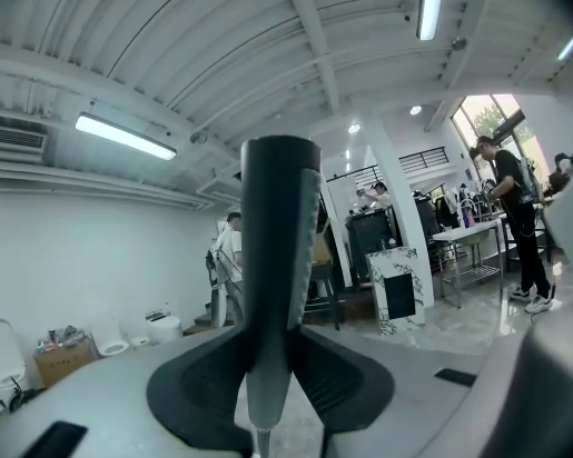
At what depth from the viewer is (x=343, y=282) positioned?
9.995 feet

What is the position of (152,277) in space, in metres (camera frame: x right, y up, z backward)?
(-2.865, -1.011, -2.880)

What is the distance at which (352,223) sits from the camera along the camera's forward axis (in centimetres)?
302.6

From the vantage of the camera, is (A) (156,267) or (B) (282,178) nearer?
(B) (282,178)

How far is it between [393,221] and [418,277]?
1492 millimetres

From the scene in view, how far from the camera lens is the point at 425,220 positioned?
2.640m

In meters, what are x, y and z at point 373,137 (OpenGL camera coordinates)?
(1.516, 1.602, -2.619)

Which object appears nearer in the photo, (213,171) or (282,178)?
(282,178)

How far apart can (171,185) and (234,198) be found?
1.947 m

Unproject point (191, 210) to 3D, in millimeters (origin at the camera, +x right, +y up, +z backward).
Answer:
(-2804, 587, -4555)

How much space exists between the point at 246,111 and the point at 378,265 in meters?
3.164

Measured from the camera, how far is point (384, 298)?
1.909 meters

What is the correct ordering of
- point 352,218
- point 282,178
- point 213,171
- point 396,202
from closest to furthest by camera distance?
point 282,178
point 396,202
point 352,218
point 213,171

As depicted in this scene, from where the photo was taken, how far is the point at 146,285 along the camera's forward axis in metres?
2.681

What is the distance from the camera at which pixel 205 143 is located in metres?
2.636

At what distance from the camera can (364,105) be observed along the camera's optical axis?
106.16 inches

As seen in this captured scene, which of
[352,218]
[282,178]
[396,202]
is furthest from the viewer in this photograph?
[352,218]

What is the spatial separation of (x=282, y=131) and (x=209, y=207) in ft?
11.539

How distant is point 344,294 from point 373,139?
8.988 feet

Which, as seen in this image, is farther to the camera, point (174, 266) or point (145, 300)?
point (174, 266)

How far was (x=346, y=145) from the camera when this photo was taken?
14.898 ft

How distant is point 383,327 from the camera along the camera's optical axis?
6.123 feet

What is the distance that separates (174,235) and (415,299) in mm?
4976
